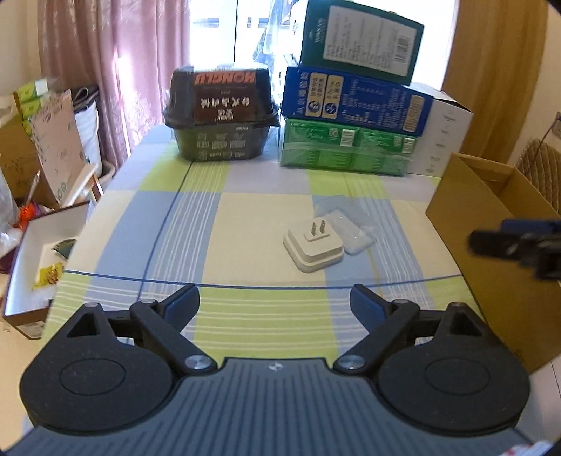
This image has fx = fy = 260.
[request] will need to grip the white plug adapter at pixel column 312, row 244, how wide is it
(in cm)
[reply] around 6.3 centimeters
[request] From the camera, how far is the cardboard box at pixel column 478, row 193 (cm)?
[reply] around 27.4 centimeters
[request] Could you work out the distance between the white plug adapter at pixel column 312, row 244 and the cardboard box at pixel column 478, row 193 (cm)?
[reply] around 24.2 centimeters
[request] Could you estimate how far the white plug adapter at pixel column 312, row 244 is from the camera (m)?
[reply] around 0.297 meters
